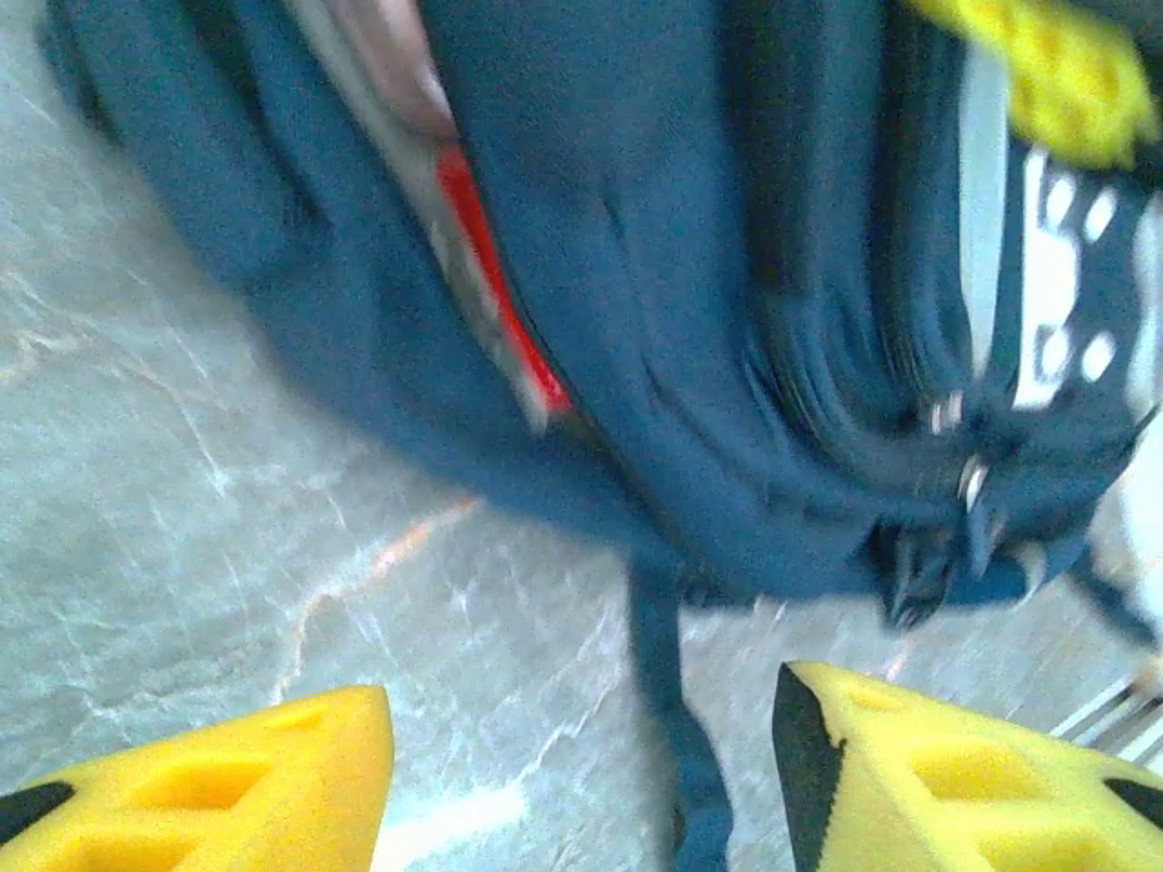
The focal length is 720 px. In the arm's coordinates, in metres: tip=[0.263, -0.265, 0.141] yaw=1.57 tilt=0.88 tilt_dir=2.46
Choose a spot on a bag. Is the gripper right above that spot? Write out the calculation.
Bag: at (745, 327)
Where the gripper would land: (303, 640)
Error right in the picture ≈ 0.074 m
Error up in the picture ≈ 0.076 m
Picture right, in the arm's axes = (cos(yaw), sin(yaw)) = (cos(1.57), sin(1.57)) = (0.001, 1.000)
Picture up, in the arm's axes = (-sin(yaw), cos(yaw)) = (-1.000, 0.001)
Move = error right × picture right + error up × picture up = 0.074 × (0.001, 1.000) + 0.076 × (-1.000, 0.001) = (-0.076, 0.074) m
New position = tip + move = (0.263, -0.265) + (-0.076, 0.074) = (0.187, -0.191) m
Distance to move = √((-0.076)² + 0.074²) = 0.106 m
Lined up (within 0.02 m)? 0.106 ≥ 0.02, so no
